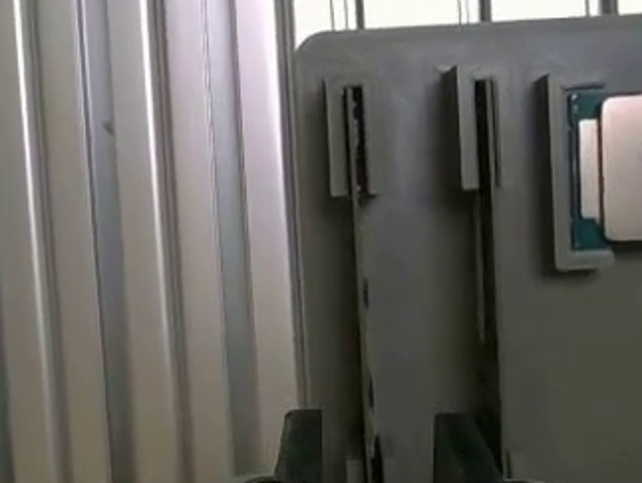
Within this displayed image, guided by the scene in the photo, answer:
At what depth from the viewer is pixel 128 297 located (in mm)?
250

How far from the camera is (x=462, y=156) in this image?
0.215m

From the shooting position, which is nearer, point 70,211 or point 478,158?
point 478,158

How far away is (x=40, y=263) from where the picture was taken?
0.819 feet

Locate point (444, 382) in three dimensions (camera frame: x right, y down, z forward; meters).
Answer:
(0.038, 0.043, 0.243)

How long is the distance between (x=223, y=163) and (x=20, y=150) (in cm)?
6.5

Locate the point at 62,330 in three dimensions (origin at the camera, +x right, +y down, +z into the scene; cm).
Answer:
(-8.3, 2.9, 25.1)

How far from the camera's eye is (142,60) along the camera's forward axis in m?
0.245

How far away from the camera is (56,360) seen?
0.826 feet

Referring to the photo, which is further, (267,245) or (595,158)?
(267,245)

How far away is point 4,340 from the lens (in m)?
0.251

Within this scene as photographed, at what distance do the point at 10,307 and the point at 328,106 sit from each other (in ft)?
0.401

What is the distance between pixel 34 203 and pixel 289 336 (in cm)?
9.2

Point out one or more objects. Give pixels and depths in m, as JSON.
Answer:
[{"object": "gray tray", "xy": [633, 386], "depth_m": 0.243}, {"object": "ram", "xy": [364, 330], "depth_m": 0.234}]

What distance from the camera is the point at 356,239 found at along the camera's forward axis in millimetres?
222

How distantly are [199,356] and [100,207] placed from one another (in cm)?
5.7

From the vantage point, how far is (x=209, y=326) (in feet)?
0.822
